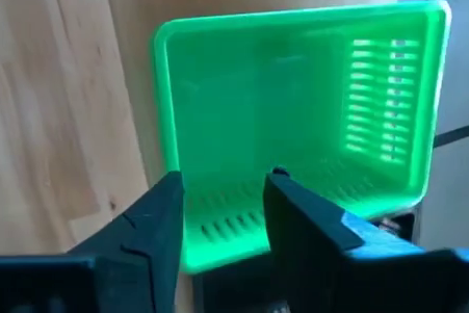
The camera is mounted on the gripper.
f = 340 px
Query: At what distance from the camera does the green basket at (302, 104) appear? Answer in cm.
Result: around 23.4 centimetres
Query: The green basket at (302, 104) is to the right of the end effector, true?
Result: yes
